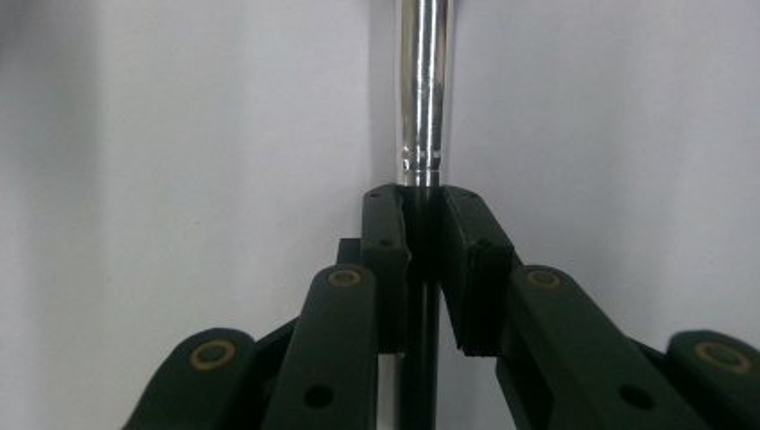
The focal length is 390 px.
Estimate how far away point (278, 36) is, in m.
0.106
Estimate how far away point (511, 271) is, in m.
0.073
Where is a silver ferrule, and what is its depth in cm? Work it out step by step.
Pixel: (425, 77)
Edges: (397, 93), (449, 93)
Apparent span = 449 - 397 = 52 px
Physical span ~ 1.2 cm
Depth = focal length * physical span / apparent span = 390 * 1.2 / 52 = 9.0 cm
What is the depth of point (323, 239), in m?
0.113
